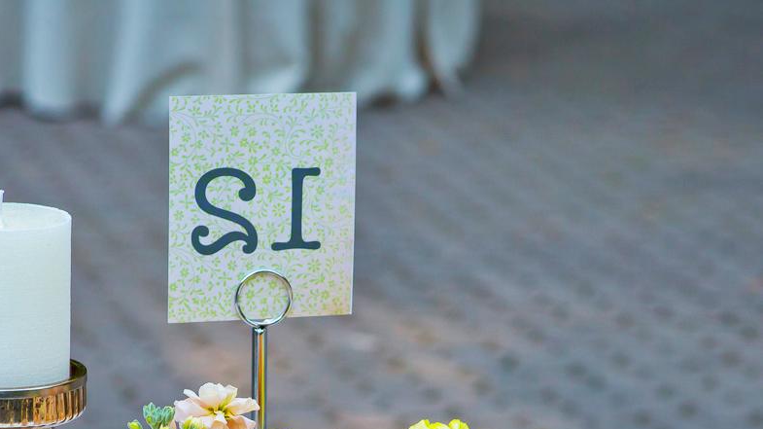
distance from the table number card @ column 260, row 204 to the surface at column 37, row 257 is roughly 18 cm
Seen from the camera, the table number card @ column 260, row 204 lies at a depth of 137 cm.
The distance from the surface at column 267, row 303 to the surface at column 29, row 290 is 19 cm.
